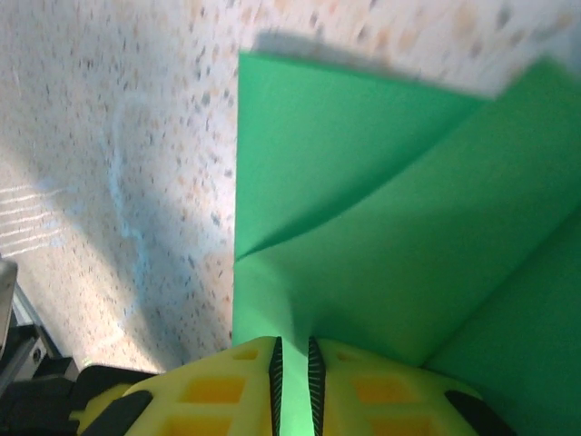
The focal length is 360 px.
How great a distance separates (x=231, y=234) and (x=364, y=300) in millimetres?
47

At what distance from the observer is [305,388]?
102 mm

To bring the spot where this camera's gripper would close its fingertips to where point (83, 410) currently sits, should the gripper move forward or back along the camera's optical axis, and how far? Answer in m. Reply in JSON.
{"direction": "forward", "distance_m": 0.024}

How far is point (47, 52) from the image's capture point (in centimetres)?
17.0

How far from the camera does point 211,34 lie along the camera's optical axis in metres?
0.09

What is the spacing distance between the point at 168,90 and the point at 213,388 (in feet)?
0.28

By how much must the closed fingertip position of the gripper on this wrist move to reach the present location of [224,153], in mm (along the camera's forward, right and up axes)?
(4, -20, 53)

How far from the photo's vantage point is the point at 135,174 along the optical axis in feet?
0.46

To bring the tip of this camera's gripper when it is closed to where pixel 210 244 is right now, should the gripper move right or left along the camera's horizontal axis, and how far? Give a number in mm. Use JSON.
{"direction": "left", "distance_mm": 28}

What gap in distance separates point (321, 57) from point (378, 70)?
1.3 centimetres

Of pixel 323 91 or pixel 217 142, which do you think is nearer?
pixel 323 91

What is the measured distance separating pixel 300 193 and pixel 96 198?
14.0 cm

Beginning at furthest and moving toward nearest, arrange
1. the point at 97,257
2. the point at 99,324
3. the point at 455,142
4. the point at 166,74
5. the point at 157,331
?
the point at 99,324 > the point at 97,257 > the point at 157,331 > the point at 166,74 > the point at 455,142

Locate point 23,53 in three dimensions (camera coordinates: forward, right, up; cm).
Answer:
(19.5, -14.9, 9.3)

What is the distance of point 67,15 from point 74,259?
0.520ft

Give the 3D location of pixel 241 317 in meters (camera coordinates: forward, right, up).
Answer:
(0.111, -0.016, -0.030)

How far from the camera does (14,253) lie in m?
0.44

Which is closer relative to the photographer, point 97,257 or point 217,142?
point 217,142

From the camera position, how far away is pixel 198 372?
0.07 meters

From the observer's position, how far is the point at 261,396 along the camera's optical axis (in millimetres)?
61

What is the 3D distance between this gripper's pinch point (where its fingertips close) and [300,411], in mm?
26

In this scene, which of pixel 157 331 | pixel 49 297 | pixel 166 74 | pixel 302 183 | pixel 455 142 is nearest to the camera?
pixel 455 142

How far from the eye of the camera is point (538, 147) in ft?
0.15

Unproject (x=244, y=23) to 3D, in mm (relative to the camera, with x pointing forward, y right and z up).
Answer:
(80, -11, 45)

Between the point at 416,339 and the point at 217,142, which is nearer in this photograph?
the point at 416,339

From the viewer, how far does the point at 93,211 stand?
0.19m

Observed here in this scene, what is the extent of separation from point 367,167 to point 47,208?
0.888ft
